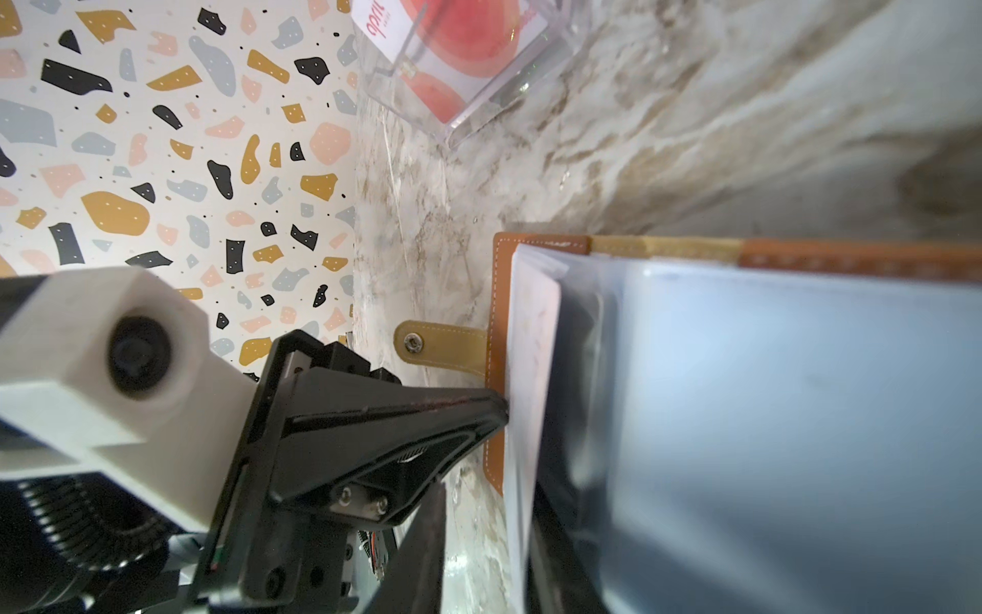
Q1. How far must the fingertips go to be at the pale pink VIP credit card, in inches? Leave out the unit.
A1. 5.5

